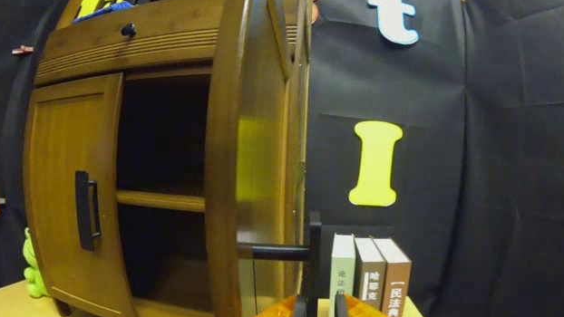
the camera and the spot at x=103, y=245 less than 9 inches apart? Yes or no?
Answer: No.
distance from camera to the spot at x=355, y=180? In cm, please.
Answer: 96.9 centimeters.
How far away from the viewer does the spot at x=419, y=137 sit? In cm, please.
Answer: 95.2 centimeters.
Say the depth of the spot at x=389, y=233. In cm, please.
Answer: 97.4 centimeters.
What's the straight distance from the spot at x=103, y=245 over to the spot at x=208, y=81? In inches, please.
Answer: 14.4 inches.
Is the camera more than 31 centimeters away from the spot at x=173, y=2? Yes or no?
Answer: Yes.
